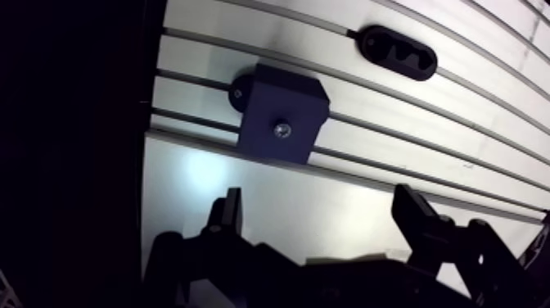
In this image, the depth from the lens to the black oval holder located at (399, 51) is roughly 30.4 cm.
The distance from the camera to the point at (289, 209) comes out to 43.7 cm.
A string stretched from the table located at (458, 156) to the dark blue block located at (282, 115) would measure 29.8 cm.
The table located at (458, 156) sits 40.6 cm from the camera.
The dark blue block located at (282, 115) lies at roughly 29.7 cm from the camera.
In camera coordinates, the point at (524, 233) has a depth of 48.4 cm.
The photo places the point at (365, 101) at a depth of 36.2 cm.
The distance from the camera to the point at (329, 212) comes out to 44.0 cm.
